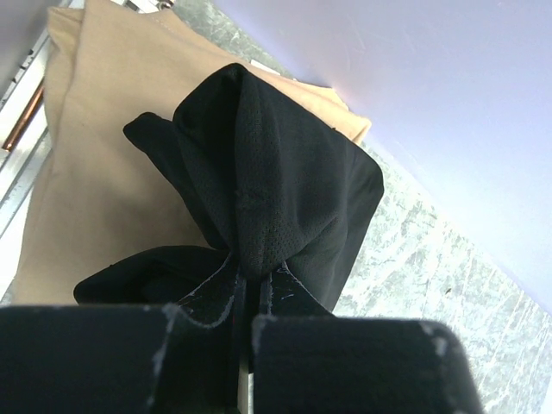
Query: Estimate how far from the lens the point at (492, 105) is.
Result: From the lens, the point at (492, 105) is about 247mm away.
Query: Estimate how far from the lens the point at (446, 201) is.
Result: From the lens, the point at (446, 201) is about 440mm away.
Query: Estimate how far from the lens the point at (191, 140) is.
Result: From the lens, the point at (191, 140) is about 142mm away.
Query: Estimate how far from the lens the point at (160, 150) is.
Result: From the lens, the point at (160, 150) is about 182mm away.
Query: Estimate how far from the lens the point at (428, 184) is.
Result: From the lens, the point at (428, 184) is about 415mm away.
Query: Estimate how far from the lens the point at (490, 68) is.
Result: From the lens, the point at (490, 68) is about 218mm away.
